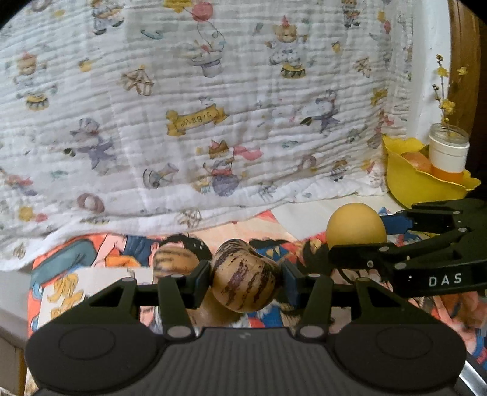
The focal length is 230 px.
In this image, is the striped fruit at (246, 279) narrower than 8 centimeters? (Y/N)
Y
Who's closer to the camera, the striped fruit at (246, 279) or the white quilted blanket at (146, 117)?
the striped fruit
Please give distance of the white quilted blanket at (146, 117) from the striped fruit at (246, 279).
0.197 meters
